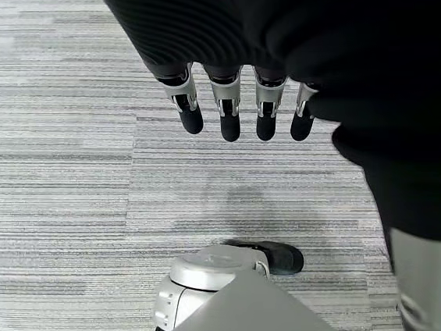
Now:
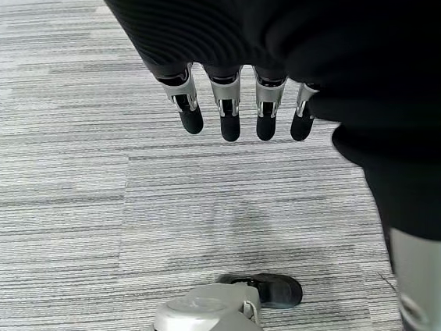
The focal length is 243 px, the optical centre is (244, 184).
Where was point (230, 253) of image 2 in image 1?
[236, 220]
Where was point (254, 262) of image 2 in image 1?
[259, 230]
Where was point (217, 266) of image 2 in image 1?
[222, 231]
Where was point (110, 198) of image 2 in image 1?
[118, 158]
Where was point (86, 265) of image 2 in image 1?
[93, 221]
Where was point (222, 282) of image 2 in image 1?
[229, 245]
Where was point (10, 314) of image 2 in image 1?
[18, 264]
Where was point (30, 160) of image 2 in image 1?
[36, 113]
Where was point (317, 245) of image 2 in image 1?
[321, 218]
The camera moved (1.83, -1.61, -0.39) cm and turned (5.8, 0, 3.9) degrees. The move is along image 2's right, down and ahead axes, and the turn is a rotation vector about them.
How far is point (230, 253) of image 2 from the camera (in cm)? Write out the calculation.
Match in image 1: (236, 220)
Lens distortion: small
With the camera's turn undone = (236, 220) rotated by (-5.8, 0, -3.9) degrees = (239, 246)
Parallax in x = 239 - 230 = 9 px, too small to triangulate
Depth by eye ≈ 52.3 cm
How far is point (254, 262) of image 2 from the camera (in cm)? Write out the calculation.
Match in image 1: (259, 230)
Lens distortion: small
With the camera's turn undone = (259, 230) rotated by (-5.8, 0, -3.9) degrees = (263, 255)
Parallax in x = 263 - 254 = 9 px, too small to triangulate
Depth by eye ≈ 51.9 cm
